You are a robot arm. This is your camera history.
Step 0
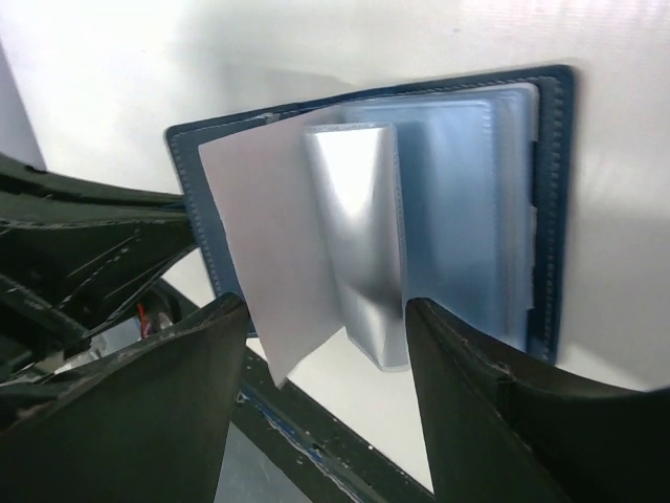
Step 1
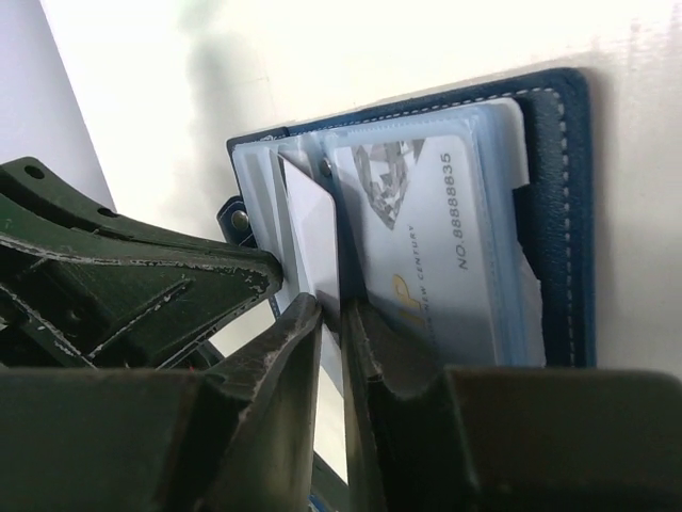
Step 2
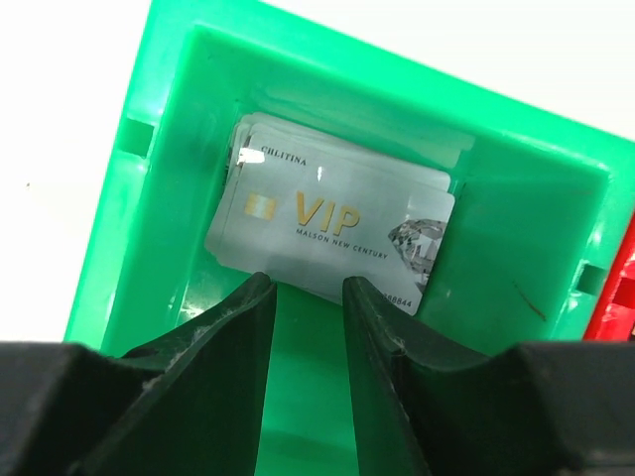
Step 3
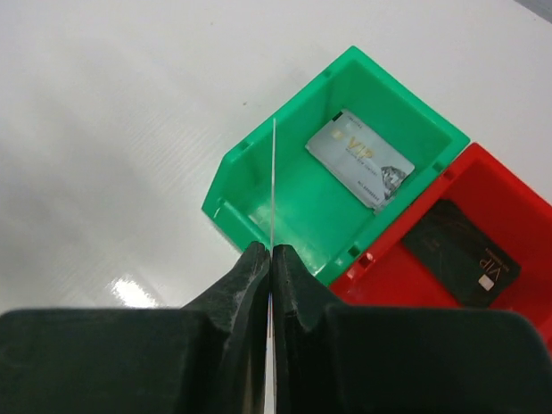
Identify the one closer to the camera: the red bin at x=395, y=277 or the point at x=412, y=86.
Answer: The red bin at x=395, y=277
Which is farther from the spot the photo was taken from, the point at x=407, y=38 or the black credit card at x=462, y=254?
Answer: The point at x=407, y=38
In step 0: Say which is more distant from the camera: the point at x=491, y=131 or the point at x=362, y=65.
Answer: The point at x=362, y=65
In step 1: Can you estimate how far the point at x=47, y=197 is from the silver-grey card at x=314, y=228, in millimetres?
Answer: 114 millimetres
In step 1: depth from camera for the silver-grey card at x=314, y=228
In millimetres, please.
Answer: 144 millimetres
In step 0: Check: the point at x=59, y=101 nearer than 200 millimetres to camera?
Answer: No
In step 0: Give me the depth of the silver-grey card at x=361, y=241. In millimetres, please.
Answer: 141 millimetres
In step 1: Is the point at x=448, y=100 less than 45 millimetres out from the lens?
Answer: No
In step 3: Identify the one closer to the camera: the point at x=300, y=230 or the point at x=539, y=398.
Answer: The point at x=539, y=398
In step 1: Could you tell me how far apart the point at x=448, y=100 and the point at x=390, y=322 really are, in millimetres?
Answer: 69 millimetres
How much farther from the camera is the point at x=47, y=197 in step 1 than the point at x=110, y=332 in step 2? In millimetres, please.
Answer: 69 millimetres
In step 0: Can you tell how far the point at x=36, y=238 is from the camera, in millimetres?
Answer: 166 millimetres
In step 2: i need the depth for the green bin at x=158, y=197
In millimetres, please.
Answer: 103 millimetres
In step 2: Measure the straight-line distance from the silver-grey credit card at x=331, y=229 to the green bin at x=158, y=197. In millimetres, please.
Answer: 68 millimetres
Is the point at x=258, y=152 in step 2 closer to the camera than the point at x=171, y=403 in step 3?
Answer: No
